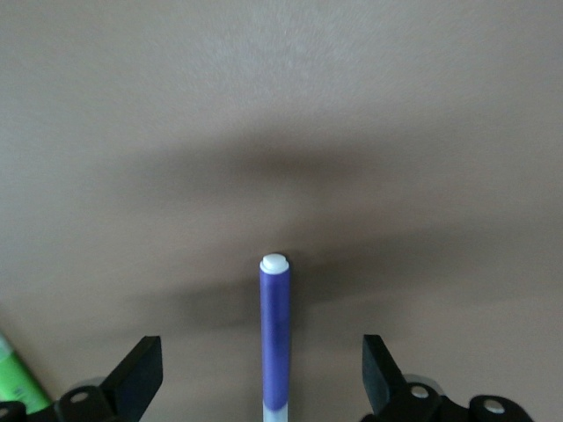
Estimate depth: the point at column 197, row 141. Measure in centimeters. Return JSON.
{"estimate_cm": 15.4}
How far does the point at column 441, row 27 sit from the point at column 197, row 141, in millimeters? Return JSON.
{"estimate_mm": 112}
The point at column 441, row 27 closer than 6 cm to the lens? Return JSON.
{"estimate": false}
